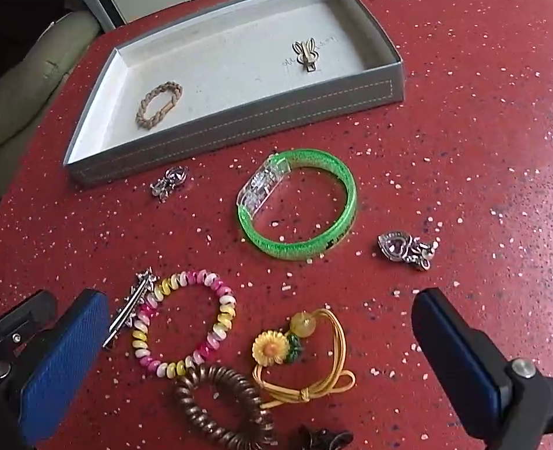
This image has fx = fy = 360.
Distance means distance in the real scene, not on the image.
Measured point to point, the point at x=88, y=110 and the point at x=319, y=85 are 243 mm apart.
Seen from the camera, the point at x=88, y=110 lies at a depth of 323 mm.
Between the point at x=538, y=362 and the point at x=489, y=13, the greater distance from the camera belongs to the point at x=489, y=13.
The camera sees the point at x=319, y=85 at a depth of 233 mm.
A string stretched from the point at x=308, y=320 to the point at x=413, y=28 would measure 295 mm.
